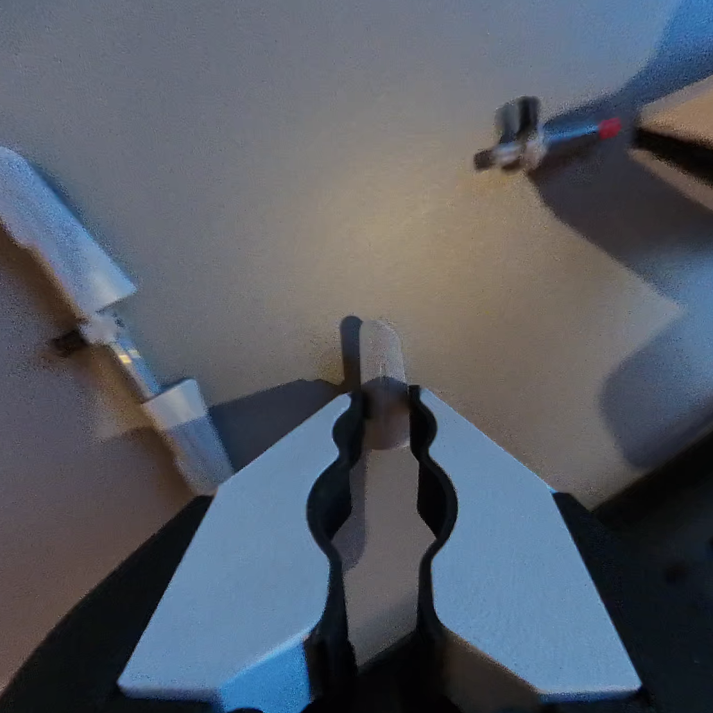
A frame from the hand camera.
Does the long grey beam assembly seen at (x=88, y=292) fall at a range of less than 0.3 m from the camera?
yep
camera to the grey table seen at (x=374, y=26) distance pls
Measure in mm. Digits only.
140
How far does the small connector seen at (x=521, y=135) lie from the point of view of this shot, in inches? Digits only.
6.0
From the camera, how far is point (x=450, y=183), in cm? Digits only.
15.1
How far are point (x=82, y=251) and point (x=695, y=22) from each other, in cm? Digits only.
17.5
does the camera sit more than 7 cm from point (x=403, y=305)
yep
